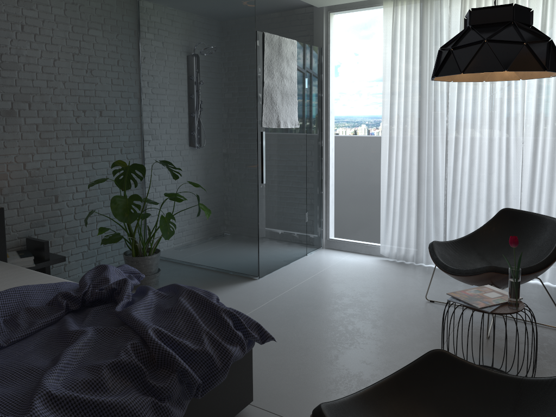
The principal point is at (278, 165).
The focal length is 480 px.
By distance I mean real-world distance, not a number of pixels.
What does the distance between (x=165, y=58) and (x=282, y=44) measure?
44.6 inches

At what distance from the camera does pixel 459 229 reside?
14.1 feet

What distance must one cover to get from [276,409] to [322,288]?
65.8 inches

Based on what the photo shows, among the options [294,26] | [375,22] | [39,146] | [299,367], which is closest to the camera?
[299,367]

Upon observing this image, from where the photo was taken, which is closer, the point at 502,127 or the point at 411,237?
the point at 502,127

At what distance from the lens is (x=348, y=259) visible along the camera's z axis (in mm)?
4693

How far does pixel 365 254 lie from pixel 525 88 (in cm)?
213

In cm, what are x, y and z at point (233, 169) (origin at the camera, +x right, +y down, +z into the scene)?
(-39, 3, 419)

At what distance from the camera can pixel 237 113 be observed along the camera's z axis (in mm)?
4117

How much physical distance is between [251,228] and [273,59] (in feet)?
4.84

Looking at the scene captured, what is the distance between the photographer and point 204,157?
14.3ft

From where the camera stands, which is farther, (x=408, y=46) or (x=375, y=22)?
(x=375, y=22)

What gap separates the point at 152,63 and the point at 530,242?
11.8ft

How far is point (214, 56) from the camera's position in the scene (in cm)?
420

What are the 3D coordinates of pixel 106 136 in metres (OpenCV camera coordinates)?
(-1.58, -0.27, 4.42)

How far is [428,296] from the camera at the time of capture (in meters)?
3.70

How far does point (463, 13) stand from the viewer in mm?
4079

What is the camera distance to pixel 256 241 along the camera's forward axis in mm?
4120

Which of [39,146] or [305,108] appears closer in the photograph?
[39,146]

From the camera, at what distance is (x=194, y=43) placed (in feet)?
14.1

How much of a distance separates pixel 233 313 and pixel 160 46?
10.5ft

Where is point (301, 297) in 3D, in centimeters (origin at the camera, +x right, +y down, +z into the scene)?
(18, 102, 370)

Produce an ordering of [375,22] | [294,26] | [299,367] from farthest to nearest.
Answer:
[294,26] → [375,22] → [299,367]
